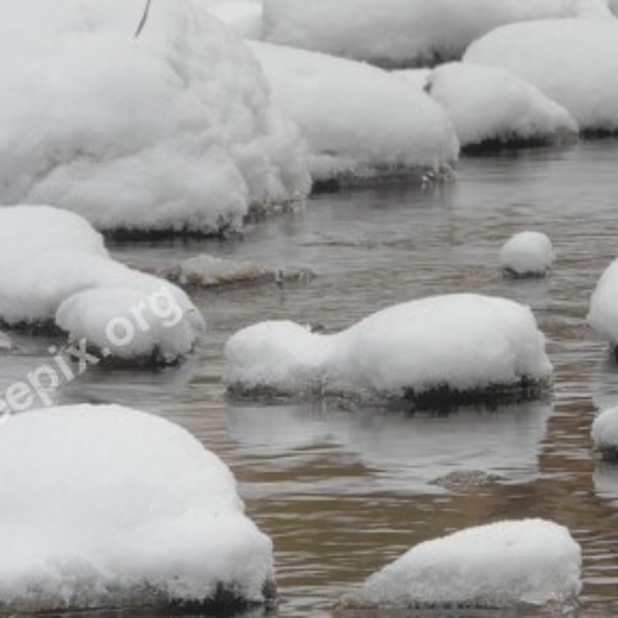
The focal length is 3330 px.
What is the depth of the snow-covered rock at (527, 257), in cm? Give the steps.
Edge pixels: (498, 254), (556, 254)
True size ≈ 35.3 cm
Size in pixels = 556 - 498 = 58 px
Depth = focal length · true size / size in pixels = 3330 · 35.3 / 58 = 2026.7 cm
